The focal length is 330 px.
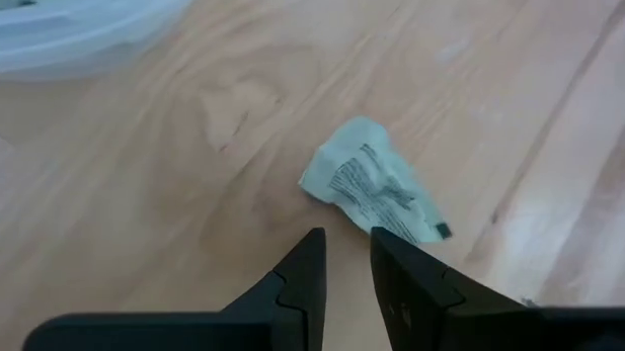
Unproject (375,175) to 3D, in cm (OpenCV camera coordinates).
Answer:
(2.1, 0.0, 11.1)

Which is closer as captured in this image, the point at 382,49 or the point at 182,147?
the point at 182,147

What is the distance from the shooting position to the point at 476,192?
0.480 feet

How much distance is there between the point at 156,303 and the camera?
0.10 m

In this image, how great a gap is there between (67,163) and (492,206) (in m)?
0.16

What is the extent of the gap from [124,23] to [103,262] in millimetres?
71

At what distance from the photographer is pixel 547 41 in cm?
16.8

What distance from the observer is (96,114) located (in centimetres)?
9.5

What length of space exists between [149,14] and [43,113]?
0.04 m

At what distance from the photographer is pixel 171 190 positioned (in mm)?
101

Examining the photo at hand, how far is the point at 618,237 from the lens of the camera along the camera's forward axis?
0.603 ft

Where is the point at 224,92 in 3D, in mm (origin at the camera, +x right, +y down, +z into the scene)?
(-29, -27, 108)

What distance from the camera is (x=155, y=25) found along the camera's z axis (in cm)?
10.1

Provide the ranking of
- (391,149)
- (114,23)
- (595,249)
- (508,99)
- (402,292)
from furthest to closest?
(595,249)
(508,99)
(391,149)
(114,23)
(402,292)

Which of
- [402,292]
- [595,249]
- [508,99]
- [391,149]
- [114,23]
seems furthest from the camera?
[595,249]

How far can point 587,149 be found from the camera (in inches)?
6.95

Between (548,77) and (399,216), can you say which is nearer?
(399,216)

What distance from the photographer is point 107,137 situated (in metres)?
0.10

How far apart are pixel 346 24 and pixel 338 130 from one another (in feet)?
0.14

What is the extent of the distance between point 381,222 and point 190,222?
2.49 inches

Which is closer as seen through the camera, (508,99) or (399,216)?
(399,216)

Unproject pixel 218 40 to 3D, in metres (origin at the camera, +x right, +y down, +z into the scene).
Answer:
(-0.031, -0.044, 0.108)

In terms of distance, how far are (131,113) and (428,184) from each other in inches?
4.42
